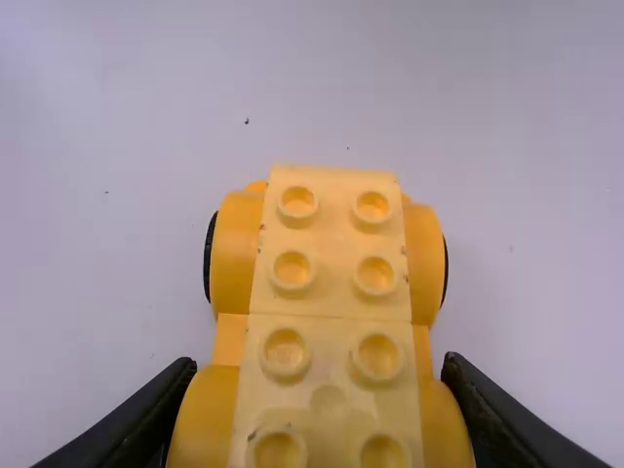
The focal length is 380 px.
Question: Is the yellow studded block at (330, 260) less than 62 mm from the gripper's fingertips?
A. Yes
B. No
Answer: A

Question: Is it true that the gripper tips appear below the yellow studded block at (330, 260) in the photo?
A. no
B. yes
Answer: B

